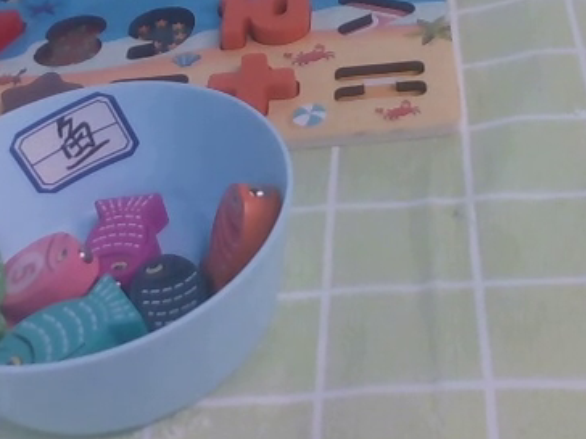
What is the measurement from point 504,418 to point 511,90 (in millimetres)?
157

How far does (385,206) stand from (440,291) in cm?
4.8

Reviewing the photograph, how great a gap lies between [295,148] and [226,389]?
11.8 centimetres

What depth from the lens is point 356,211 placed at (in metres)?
0.354

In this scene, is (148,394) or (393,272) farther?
(393,272)

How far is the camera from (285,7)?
0.447m

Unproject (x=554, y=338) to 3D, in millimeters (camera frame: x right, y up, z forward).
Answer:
(79, -36, 292)

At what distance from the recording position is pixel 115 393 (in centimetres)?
27.5

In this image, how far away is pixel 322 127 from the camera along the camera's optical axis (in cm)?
38.7

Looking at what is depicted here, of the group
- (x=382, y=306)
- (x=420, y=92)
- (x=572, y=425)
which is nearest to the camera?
(x=572, y=425)

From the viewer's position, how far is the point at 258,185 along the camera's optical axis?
12.75 inches

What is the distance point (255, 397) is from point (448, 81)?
0.165 meters

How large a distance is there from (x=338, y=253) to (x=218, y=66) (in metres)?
0.127

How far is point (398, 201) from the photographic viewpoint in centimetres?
35.3

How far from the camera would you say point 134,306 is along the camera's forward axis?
307 millimetres

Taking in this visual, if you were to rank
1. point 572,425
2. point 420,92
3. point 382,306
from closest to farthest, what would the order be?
point 572,425, point 382,306, point 420,92

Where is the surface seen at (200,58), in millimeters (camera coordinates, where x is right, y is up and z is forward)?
(-41, 72, 434)

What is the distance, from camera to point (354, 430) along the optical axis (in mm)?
283

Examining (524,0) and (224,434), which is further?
(524,0)

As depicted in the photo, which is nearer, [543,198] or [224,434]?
[224,434]

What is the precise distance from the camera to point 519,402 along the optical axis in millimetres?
278

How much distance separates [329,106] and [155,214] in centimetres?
9.1

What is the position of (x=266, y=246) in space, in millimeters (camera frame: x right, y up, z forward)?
(-8, -8, 279)
